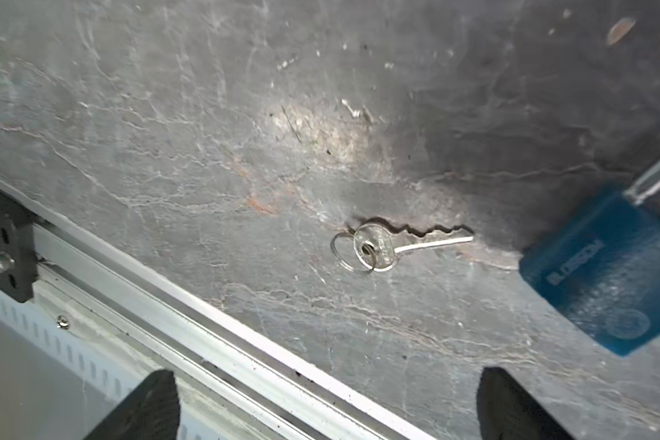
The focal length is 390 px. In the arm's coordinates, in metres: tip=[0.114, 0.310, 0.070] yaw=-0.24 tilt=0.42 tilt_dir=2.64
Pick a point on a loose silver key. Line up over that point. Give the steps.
Loose silver key: at (384, 247)
Where the gripper would land: (388, 265)
Offset right in the image ≈ -0.002 m
Offset up in the image ≈ 0.008 m
Image right, in the arm's axes = (cos(yaw), sin(yaw)) = (cos(-0.24), sin(-0.24)) = (0.971, -0.238)
Image up, in the arm's axes = (-sin(yaw), cos(yaw)) = (0.238, 0.971)
Move = offset right × image right + offset up × image up = -0.002 × (0.971, -0.238) + 0.008 × (0.238, 0.971) = (0.000, 0.008) m
Goal = tip + move = (0.114, 0.310) + (0.000, 0.008) = (0.114, 0.318) m
Distance to move = √(0.000² + 0.008²) = 0.008 m
Lined up already (within 0.02 m)? 0.008 < 0.02, so yes
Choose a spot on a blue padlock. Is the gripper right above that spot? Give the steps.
Blue padlock: at (635, 265)
Where the gripper would land: (388, 265)
Offset right in the image ≈ 0.068 m
Offset up in the image ≈ 0.025 m
Image right, in the arm's axes = (cos(yaw), sin(yaw)) = (cos(-0.24), sin(-0.24)) = (0.971, -0.238)
Image up, in the arm's axes = (-sin(yaw), cos(yaw)) = (0.238, 0.971)
Move = offset right × image right + offset up × image up = 0.068 × (0.971, -0.238) + 0.025 × (0.238, 0.971) = (0.072, 0.008) m
Goal = tip + move = (0.114, 0.310) + (0.072, 0.008) = (0.186, 0.318) m
Distance to move = √(0.072² + 0.008²) = 0.072 m
Lined up (within 0.02 m)? 0.072 ≥ 0.02, so no
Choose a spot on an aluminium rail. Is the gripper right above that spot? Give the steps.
Aluminium rail: at (239, 331)
Where the gripper would land: (388, 265)
Offset right in the image ≈ -0.074 m
Offset up in the image ≈ -0.055 m
Image right, in the arm's axes = (cos(yaw), sin(yaw)) = (cos(-0.24), sin(-0.24)) = (0.971, -0.238)
Image up, in the arm's axes = (-sin(yaw), cos(yaw)) = (0.238, 0.971)
Move = offset right × image right + offset up × image up = -0.074 × (0.971, -0.238) + (-0.055) × (0.238, 0.971) = (-0.085, -0.036) m
Goal = tip + move = (0.114, 0.310) + (-0.085, -0.036) = (0.029, 0.274) m
Distance to move = √((-0.085)² + (-0.036)²) = 0.092 m
Lined up (within 0.02 m)? 0.092 ≥ 0.02, so no
